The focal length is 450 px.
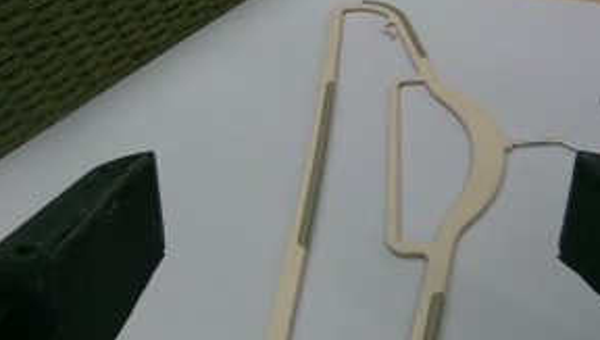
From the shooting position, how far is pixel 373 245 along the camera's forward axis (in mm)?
249

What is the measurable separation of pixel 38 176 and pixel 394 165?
10.99 inches

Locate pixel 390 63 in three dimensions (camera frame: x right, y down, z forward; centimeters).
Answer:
(7.4, -8.6, 36.0)

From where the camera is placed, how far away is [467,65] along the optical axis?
0.34 meters

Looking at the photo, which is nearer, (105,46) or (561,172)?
(561,172)

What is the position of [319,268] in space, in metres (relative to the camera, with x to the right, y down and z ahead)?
(0.011, 0.053, 0.248)

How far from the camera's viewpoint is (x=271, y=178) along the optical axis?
0.30 m

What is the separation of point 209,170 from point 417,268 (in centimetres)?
16.1

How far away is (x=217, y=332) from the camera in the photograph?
0.24 m

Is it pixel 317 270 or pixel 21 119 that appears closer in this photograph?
pixel 317 270

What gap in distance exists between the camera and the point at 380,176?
282 mm

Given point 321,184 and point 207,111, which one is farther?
point 207,111

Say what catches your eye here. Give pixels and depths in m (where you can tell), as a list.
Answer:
- basket (67, 26): 0.390 m
- hanger (486, 155)

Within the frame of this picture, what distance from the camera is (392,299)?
225 millimetres

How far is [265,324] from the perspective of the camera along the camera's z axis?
234mm

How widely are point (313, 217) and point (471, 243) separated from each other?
3.53 inches

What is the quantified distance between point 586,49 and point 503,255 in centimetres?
19.2

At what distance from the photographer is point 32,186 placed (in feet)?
1.18
